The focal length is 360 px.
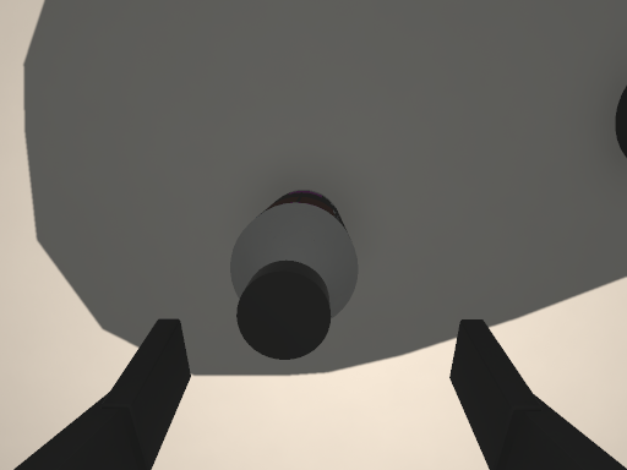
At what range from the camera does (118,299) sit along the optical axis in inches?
11.61

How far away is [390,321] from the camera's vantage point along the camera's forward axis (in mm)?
296

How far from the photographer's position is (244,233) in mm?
160

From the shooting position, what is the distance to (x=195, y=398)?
311 mm

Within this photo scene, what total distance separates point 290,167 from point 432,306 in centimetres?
16.0

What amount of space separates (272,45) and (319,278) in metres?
0.205

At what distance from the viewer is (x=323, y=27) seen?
0.837ft

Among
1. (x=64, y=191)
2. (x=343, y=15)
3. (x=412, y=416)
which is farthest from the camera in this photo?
(x=412, y=416)

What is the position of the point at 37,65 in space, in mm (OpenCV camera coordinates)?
(-200, -123, 262)

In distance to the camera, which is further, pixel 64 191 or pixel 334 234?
pixel 64 191

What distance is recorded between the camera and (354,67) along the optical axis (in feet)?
0.852

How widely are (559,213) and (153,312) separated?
0.331 meters

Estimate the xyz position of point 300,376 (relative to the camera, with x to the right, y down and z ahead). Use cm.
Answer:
(-1.1, 12.0, 30.6)

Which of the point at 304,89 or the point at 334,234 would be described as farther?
the point at 304,89

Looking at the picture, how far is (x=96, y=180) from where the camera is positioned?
0.277m

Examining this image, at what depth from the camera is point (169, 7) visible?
9.99 inches

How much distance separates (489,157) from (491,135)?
1.6cm
